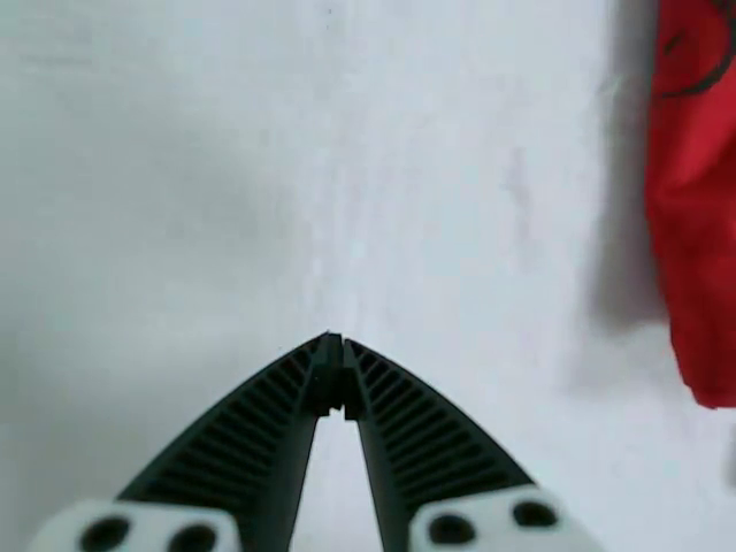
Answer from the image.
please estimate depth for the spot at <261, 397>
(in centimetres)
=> 10.5
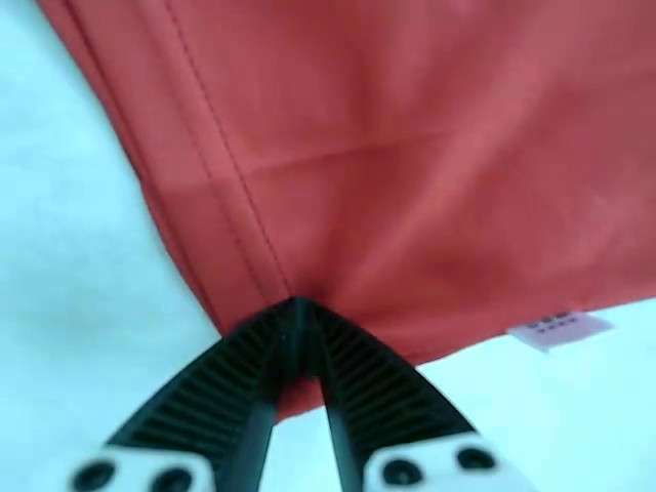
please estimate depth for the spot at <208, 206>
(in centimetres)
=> 11.8
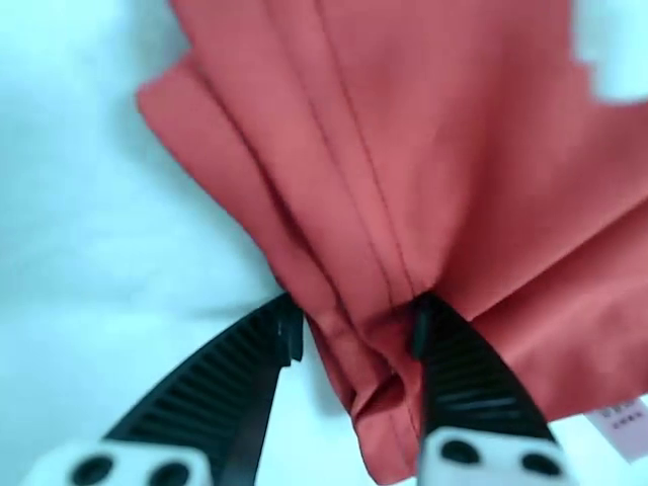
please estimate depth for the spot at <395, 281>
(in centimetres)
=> 13.3
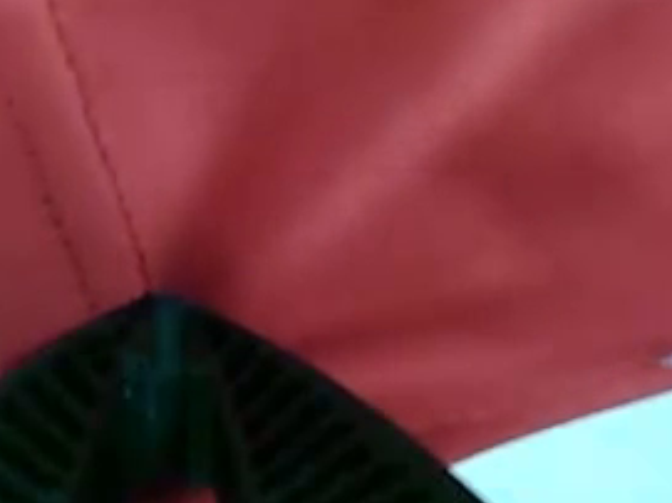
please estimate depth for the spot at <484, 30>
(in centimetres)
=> 12.3
